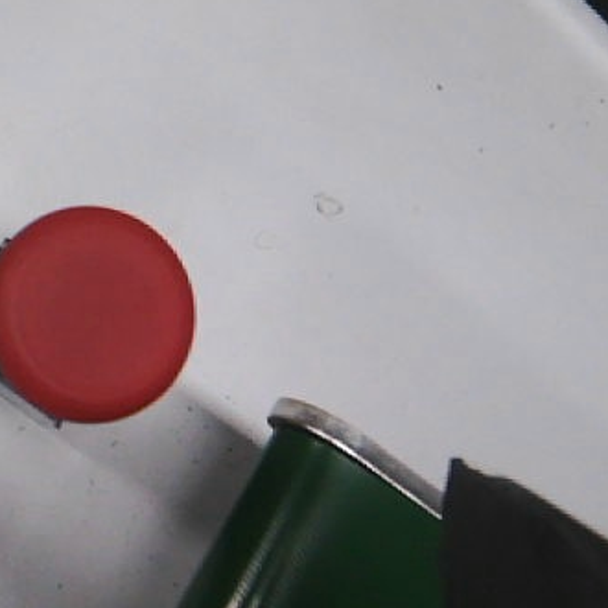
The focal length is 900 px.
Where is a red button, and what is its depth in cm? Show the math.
Position in the image: (89, 297)
Edges: (13, 239), (164, 390)
Size in pixels = √((164 − 13)² + (390 − 239)²) = 214 px
Physical size ≈ 3.8 cm
Depth = focal length × physical size ÷ size in pixels = 900 × 3.8 ÷ 214 = 16.0 cm
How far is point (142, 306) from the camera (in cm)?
16.2
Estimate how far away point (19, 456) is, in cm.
22.7
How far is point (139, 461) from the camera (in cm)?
23.7
